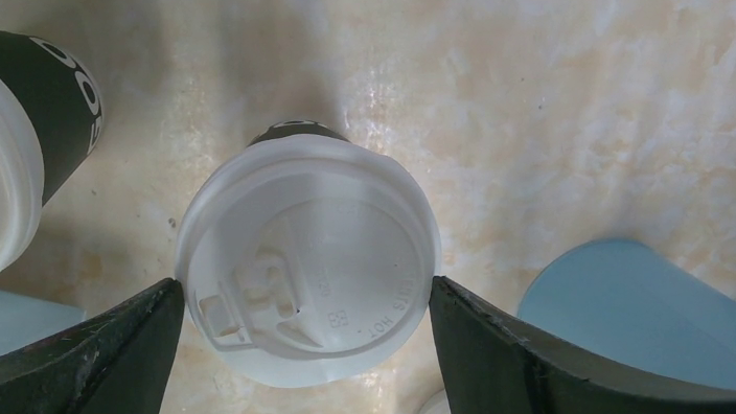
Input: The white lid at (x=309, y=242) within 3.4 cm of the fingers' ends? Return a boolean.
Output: true
